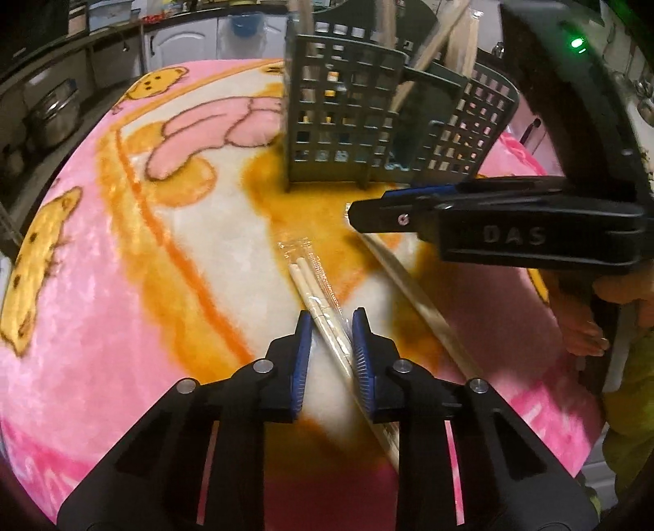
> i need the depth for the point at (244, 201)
16.0 cm
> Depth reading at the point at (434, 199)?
9.2 cm
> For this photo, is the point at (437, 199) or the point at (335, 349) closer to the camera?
The point at (437, 199)
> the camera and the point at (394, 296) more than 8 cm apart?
Yes
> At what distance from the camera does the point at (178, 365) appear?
9.7 cm
